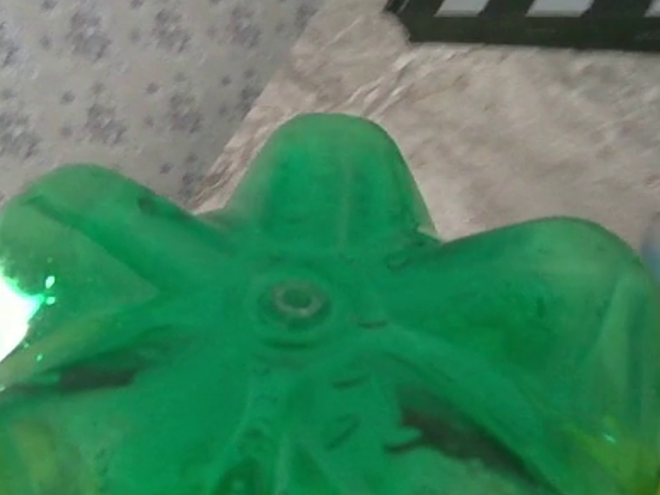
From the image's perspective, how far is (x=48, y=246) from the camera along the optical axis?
0.072 metres

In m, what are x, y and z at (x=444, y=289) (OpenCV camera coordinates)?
(0.013, 0.005, 0.078)

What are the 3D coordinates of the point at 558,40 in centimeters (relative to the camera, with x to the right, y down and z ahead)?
(15.4, -14.0, 45.1)

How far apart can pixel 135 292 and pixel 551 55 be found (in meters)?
0.456

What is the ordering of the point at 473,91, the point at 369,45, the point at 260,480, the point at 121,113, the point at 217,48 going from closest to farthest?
the point at 260,480, the point at 473,91, the point at 369,45, the point at 121,113, the point at 217,48

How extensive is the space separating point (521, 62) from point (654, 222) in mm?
199

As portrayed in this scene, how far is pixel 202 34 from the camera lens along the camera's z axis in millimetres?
675

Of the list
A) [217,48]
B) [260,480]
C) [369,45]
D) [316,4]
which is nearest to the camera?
[260,480]

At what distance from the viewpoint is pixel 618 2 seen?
402 millimetres

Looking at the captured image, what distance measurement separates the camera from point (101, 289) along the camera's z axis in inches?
2.80

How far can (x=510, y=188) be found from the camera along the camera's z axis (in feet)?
1.440

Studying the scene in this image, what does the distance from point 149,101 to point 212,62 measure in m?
0.082

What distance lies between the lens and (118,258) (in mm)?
73

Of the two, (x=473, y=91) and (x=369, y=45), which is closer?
(x=473, y=91)

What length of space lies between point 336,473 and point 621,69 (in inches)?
17.09

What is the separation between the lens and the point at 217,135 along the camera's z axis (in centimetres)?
72.4

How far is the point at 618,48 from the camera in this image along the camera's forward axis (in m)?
0.429

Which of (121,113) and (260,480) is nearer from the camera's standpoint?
(260,480)

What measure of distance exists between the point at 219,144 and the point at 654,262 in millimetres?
511

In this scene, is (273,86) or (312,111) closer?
(312,111)

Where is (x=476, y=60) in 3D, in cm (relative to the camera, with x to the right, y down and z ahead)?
(11.2, -14.4, 51.0)

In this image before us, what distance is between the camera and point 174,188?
711 mm

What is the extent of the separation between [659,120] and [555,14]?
0.094 metres
